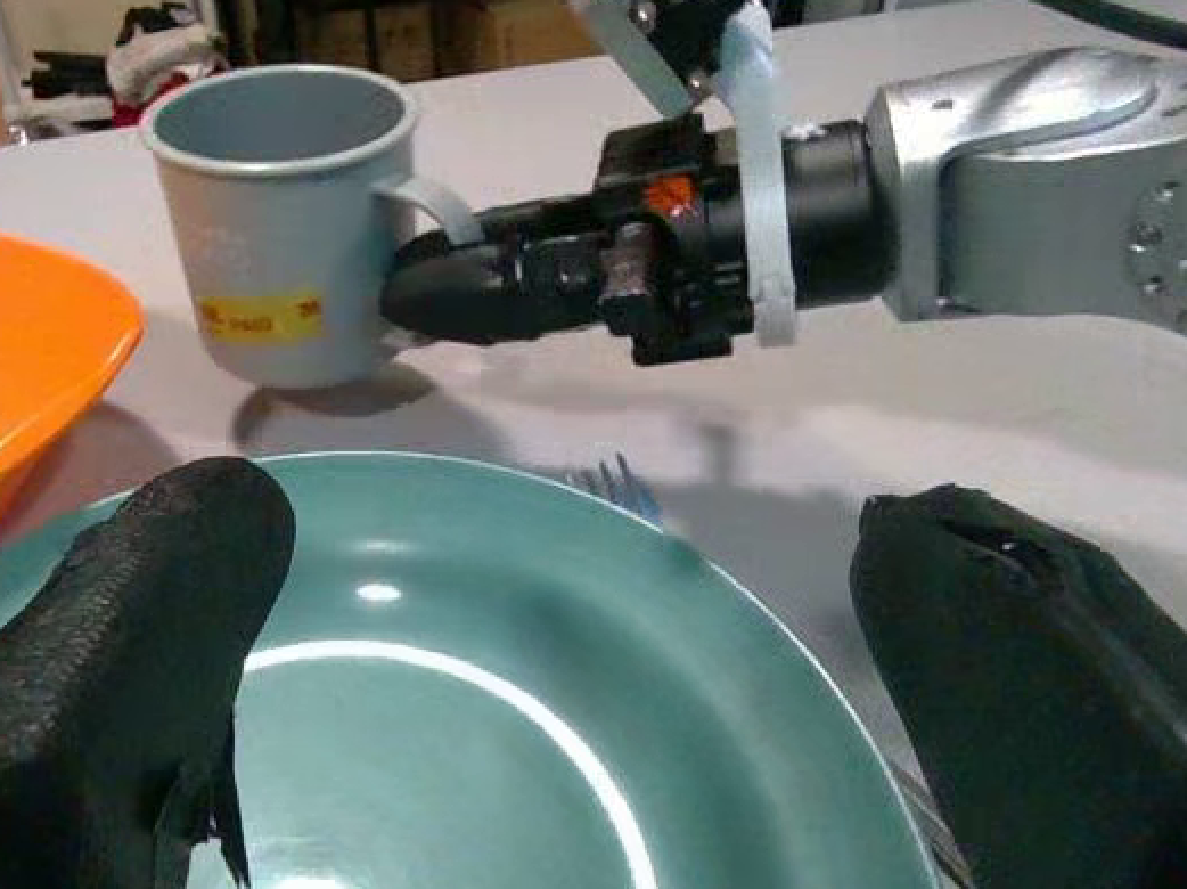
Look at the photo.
Quick check: width of the mug at 276,213? (Unit: centimetres) 7.1
Report the longest visible dimension of the mug at 276,213. (Unit: centimetres) 10.6
how far is it the plate at 504,762 to the mug at 276,213
(Unit: centimetres) 15.9
Quick one: depth of the plate at 504,762? (Unit: centimetres) 20.0
How far from the camera would you say the mug at 276,213 is? (Unit: centimetres) 25.9
